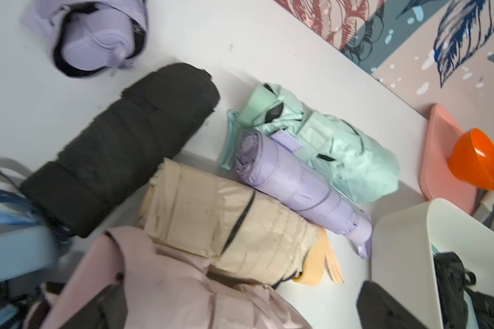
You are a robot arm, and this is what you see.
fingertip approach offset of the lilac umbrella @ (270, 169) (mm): 121
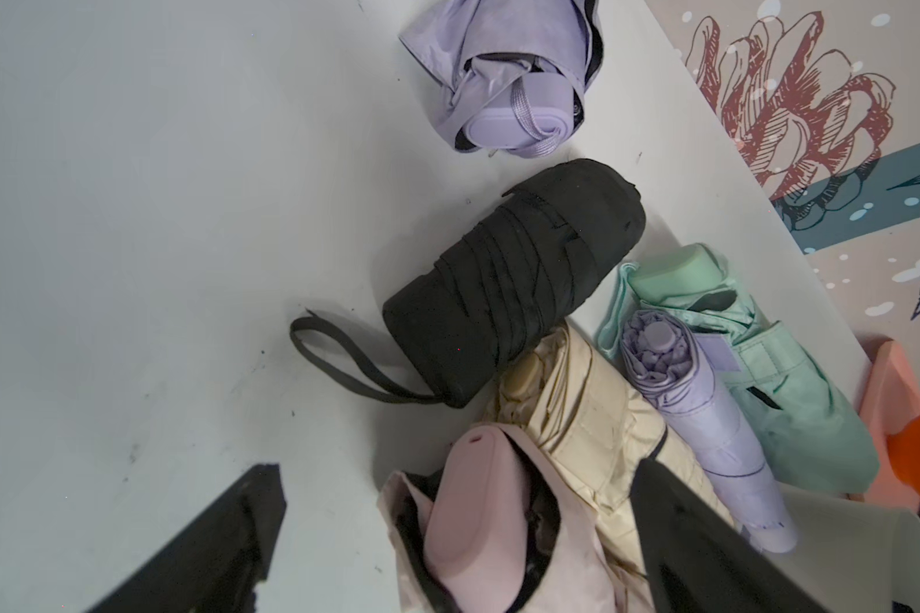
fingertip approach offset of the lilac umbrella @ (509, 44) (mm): 147
